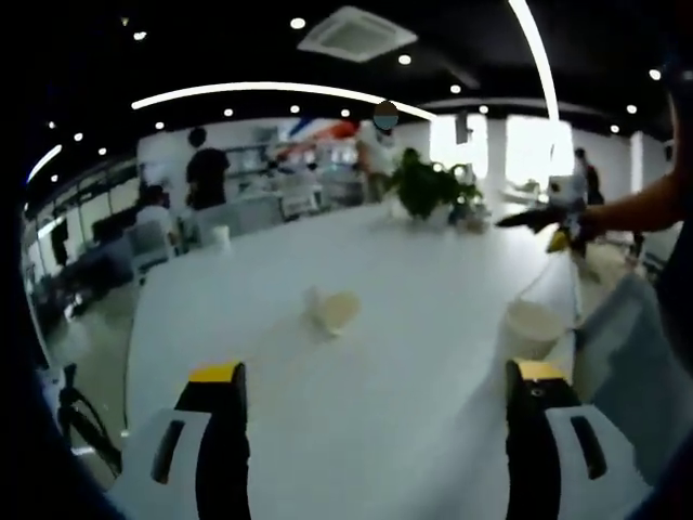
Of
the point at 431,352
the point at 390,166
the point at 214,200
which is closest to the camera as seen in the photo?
the point at 431,352

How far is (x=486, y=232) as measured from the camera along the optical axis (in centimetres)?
86.7

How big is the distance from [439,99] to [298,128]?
3.276 metres

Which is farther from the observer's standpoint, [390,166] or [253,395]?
[390,166]

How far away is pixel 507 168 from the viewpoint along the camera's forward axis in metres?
4.198

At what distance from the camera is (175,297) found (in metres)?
0.458

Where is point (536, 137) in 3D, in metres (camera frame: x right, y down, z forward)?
(3.550, -2.752, 3.399)

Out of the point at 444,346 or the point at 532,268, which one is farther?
the point at 532,268

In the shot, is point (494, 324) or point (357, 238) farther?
point (357, 238)

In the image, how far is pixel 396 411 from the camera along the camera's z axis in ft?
0.752

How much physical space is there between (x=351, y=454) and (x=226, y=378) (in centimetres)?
18.1

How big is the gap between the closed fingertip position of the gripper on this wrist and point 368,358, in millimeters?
205

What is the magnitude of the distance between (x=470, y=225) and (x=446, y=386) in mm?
740

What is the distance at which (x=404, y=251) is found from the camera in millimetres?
690

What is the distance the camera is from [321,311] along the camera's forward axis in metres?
0.344

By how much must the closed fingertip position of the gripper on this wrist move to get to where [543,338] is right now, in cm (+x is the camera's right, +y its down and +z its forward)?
(16.3, 1.7, 3.8)

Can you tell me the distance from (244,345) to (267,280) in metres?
0.242

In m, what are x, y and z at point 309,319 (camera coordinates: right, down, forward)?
(-0.111, 0.096, 0.401)

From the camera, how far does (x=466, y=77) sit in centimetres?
282.3

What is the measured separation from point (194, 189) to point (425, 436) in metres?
2.568

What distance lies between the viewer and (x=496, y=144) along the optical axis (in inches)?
165.06

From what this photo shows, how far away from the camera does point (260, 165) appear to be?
4.266 metres

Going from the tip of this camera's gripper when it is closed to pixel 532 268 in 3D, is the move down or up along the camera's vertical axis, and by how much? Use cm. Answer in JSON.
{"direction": "up", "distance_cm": 4.4}

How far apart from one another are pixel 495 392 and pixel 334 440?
0.204 metres

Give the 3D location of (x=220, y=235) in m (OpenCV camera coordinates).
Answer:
(-0.586, -0.118, 0.758)

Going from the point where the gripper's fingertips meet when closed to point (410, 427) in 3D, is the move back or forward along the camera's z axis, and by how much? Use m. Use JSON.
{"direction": "forward", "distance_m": 0.082}

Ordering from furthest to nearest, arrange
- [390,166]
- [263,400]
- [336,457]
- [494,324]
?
[390,166], [494,324], [263,400], [336,457]
